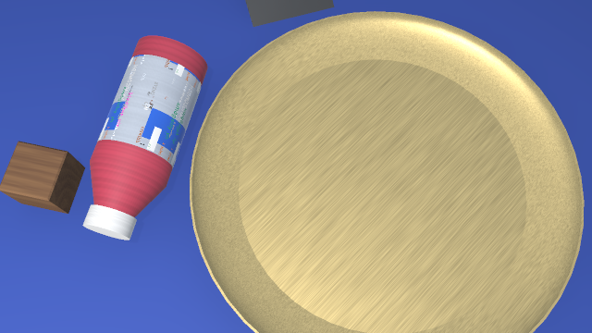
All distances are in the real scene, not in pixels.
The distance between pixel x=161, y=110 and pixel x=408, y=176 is 0.17 m.
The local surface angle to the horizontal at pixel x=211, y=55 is 0°.
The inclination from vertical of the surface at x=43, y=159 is 90°.
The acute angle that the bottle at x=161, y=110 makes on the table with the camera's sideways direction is 75°.
